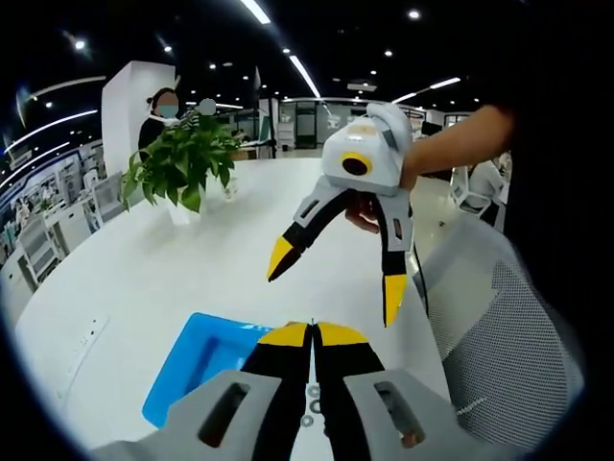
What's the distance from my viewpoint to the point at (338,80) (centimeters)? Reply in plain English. The depth of the point at (338,80) is 419.7 centimetres.
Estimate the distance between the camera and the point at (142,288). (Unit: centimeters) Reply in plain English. From the viewpoint of this photo, the point at (142,288) is 30.7 centimetres away.
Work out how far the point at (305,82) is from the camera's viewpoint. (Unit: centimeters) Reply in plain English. In camera coordinates, the point at (305,82) has a depth of 426.2 centimetres.
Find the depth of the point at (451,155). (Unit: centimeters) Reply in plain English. The distance between the lens and the point at (451,155) is 21.5 centimetres.
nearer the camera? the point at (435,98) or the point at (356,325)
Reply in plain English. Looking at the point at (435,98) and the point at (356,325), what sits nearer the lens is the point at (356,325).
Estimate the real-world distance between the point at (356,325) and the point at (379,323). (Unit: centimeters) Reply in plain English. Taking depth into account, the point at (356,325) and the point at (379,323) are 3.6 centimetres apart.
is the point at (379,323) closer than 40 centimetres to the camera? Yes
